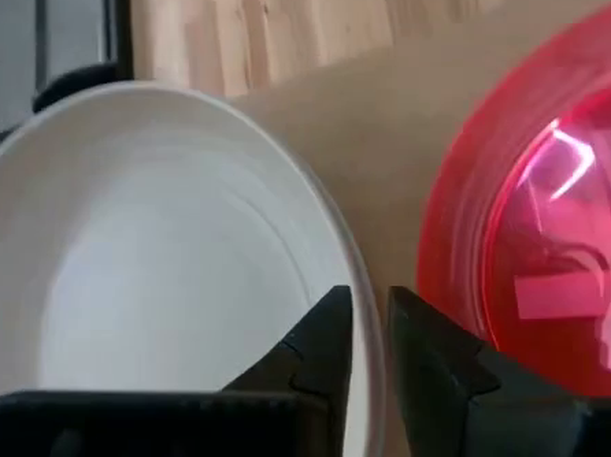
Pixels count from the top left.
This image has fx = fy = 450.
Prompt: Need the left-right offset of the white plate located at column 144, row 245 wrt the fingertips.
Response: 9.2 centimeters to the left, roughly.

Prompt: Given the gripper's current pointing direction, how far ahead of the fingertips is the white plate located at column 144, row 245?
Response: Approx. 7.9 centimeters.

